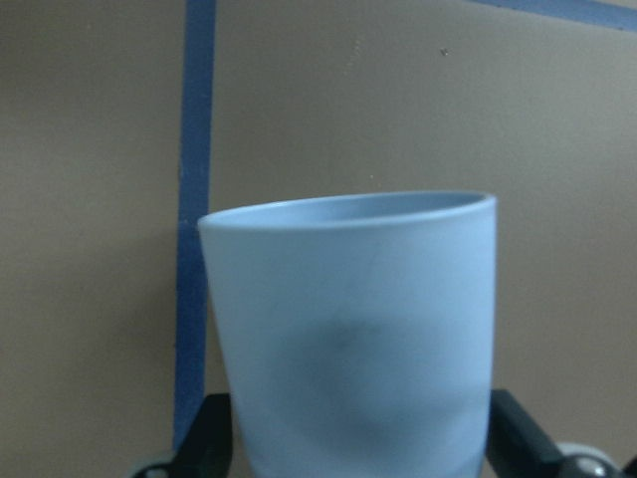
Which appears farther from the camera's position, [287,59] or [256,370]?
[287,59]

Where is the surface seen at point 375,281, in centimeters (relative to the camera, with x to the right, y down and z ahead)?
(1.3, 1.1, 11.5)

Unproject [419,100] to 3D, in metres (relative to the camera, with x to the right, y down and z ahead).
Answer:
(0.035, -0.050, 0.170)

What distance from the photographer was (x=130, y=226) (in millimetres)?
151

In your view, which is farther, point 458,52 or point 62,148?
point 458,52

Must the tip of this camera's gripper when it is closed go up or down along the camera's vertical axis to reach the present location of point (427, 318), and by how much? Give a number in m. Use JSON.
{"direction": "up", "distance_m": 0.038}

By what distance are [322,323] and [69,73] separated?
0.370ft

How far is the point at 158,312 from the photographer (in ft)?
0.504

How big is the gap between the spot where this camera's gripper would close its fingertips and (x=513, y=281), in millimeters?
80

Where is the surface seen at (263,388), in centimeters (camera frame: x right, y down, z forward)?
(-1.7, 4.1, 12.4)

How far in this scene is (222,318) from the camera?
5.35 inches

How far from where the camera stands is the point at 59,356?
148 mm

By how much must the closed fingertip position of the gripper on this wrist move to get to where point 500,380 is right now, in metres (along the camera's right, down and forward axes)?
(0.059, -0.002, 0.024)

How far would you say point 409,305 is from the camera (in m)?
0.119

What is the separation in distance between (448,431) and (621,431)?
4.70 inches

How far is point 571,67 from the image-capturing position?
18.4cm

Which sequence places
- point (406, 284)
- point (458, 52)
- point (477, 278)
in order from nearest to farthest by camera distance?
1. point (406, 284)
2. point (477, 278)
3. point (458, 52)

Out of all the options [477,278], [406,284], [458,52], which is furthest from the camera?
[458,52]

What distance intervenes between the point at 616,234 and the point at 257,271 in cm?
15.7

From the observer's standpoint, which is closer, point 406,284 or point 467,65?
point 406,284

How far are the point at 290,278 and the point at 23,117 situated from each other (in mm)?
101

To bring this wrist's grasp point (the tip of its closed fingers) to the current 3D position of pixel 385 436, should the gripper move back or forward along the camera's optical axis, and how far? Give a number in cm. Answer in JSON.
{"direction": "back", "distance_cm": 3.9}

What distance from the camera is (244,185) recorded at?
0.519ft

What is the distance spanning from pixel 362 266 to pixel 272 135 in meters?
0.068

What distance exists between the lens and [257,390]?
126 mm

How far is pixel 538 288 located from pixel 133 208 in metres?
0.155

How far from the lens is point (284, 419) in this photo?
0.122 m
